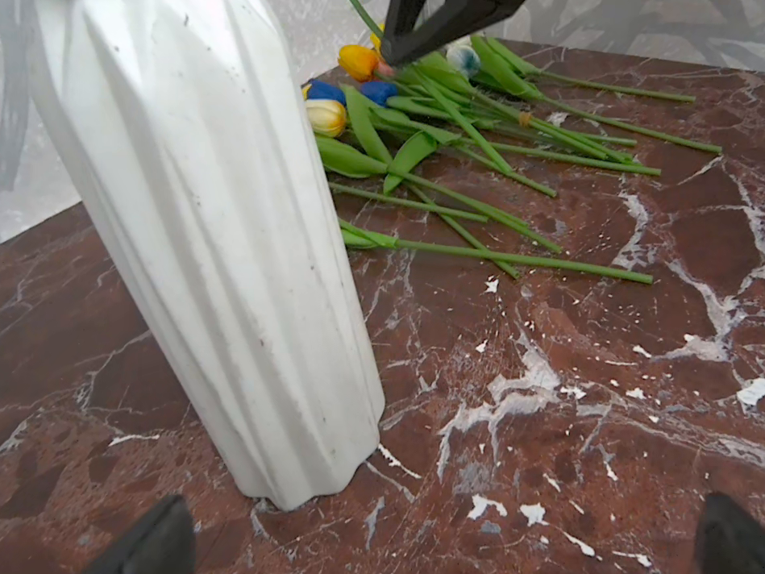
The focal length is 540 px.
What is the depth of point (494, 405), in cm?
29.0
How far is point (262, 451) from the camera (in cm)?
23.1
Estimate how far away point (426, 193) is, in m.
0.461
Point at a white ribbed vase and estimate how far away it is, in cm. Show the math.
Pixel: (176, 154)
Edge pixels: (89, 216), (306, 120)
Apparent size = √((306 - 89)² + (216 - 120)²) = 237 px
Physical size ≈ 7.4 cm
Distance from the camera = focal length × physical size / apparent size = 540 × 7.4 / 237 = 16.9 cm
